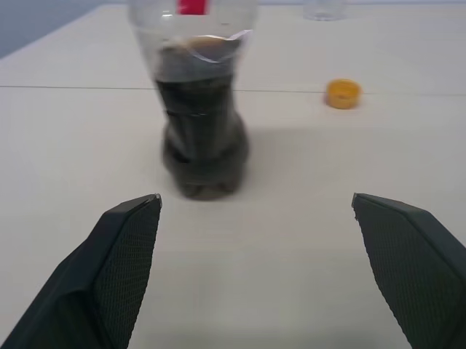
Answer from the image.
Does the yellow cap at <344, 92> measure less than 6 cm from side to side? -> yes
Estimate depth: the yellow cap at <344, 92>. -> About 274 mm.
